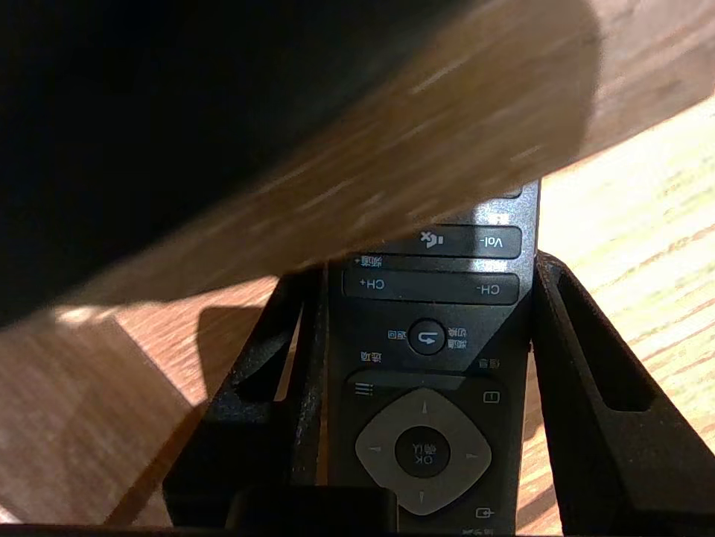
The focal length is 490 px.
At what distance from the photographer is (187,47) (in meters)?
0.113

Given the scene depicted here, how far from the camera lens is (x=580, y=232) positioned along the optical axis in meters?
0.142

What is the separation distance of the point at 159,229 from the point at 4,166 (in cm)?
3.6

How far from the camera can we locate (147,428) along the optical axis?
13.6 cm

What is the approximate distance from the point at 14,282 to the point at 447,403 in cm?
11.3

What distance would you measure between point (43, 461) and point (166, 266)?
0.177 ft

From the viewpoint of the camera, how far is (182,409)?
0.153m

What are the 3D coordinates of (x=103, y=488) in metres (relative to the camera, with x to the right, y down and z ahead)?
(-0.058, 0.050, 0.114)

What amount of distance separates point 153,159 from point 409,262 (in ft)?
0.240

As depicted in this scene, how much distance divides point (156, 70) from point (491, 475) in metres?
0.113

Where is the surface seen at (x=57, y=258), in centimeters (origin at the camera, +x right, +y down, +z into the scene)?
(-7.7, -0.3, 12.9)

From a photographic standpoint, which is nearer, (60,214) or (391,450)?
(391,450)

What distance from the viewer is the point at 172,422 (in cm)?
14.6

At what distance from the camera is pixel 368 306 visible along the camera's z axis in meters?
0.089

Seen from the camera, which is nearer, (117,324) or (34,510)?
(34,510)

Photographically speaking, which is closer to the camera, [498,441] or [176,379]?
[498,441]

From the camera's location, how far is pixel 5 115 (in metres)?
0.116

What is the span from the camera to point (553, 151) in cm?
13.4

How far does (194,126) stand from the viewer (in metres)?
0.120

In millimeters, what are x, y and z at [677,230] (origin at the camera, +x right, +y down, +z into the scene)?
(99, -12, 142)

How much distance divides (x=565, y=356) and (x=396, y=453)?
1.44 inches
